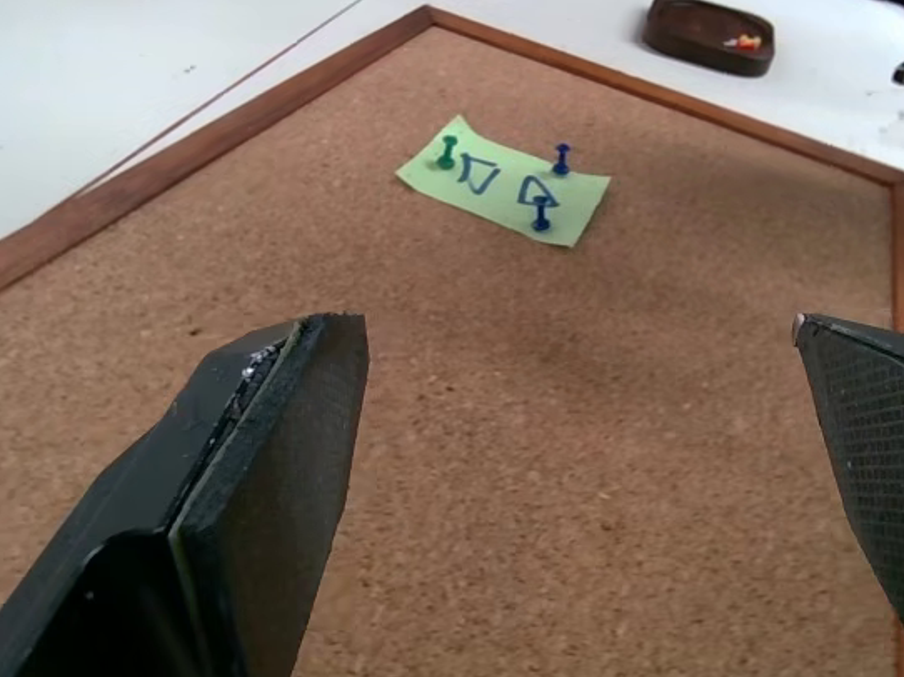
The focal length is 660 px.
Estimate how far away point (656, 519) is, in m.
0.174
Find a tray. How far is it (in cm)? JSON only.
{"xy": [709, 32], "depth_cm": 45.2}
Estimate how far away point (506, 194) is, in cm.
27.1
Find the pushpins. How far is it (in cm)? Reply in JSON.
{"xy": [541, 214], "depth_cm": 25.5}
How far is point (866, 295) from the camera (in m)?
0.261
